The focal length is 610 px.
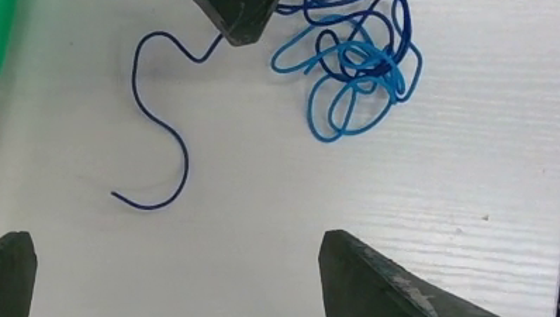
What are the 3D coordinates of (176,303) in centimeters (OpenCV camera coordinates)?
(-5.0, 6.9, 28.6)

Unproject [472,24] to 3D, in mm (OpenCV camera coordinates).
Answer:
(81, -57, 278)

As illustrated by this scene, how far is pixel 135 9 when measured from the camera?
27.9cm

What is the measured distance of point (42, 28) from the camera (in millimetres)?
280

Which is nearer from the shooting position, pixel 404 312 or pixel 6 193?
pixel 404 312

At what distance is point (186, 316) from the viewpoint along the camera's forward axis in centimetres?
28.7

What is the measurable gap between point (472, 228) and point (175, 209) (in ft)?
0.436

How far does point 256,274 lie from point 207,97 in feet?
0.279

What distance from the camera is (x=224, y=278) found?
285mm

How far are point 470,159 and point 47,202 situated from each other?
197mm

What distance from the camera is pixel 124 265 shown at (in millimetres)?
286

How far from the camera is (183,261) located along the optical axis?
28.5cm

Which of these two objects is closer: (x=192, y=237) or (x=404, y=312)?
(x=404, y=312)

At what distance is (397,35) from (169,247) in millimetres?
141

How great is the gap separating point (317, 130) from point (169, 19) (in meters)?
0.085

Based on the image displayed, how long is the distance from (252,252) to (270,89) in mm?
76

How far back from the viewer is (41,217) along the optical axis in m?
0.285

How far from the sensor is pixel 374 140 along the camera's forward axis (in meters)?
0.281

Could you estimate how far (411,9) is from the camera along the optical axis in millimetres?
278

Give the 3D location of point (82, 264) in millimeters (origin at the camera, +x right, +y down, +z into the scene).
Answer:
(-97, 52, 286)
